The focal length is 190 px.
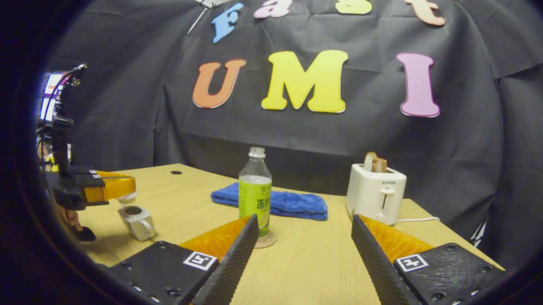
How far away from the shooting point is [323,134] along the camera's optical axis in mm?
662

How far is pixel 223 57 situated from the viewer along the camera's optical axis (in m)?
0.921

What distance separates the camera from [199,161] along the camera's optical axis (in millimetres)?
939

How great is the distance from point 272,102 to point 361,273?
2.393 feet

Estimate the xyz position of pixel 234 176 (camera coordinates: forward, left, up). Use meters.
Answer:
(0.840, 0.176, -0.126)

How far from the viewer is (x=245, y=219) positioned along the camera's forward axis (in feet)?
0.474

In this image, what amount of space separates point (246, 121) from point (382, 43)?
732mm

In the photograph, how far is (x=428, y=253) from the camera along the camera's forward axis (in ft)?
0.176

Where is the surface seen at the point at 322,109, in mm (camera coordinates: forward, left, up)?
(666, -193, 188)

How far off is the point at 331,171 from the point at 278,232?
361 mm

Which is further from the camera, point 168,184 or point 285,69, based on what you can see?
point 285,69

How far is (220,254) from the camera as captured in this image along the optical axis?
0.091 meters

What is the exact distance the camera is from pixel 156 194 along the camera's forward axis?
1.670ft

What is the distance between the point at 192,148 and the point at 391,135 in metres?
0.949

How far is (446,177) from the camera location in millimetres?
448

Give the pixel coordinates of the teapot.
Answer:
(137, 219)

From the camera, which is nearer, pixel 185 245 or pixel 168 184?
pixel 185 245

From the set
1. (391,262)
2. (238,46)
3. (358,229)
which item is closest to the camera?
(391,262)

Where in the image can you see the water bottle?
[255,191]
